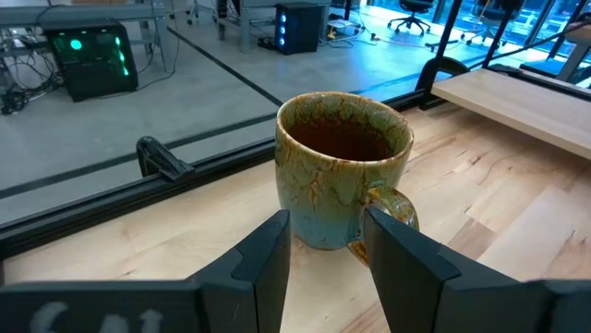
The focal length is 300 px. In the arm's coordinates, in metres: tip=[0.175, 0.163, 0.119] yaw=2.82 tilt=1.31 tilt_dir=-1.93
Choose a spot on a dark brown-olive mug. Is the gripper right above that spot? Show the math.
Dark brown-olive mug: pixel (342, 166)
Going straight down, the gripper lands: below the picture
Gap right in the picture ≈ 0.018 m
Gap up in the picture ≈ 0.069 m
Picture right, in the arm's axes = (cos(yaw), sin(yaw)) = (cos(2.82), sin(2.82)) = (-0.949, 0.316)
Picture up, in the arm's axes = (-sin(yaw), cos(yaw)) = (-0.316, -0.949)
Move = gap right * picture right + gap up * picture up = 0.018 * (-0.949, 0.316) + 0.069 * (-0.316, -0.949) = (-0.039, -0.060) m
New position = tip + move = (0.175, 0.163) + (-0.039, -0.060) = (0.136, 0.103) m
Length of the move = sqrt((-0.039)^2 + (-0.060)^2) = 0.072 m
Lined up (within 0.02 m)? 0.072 >= 0.02, so no
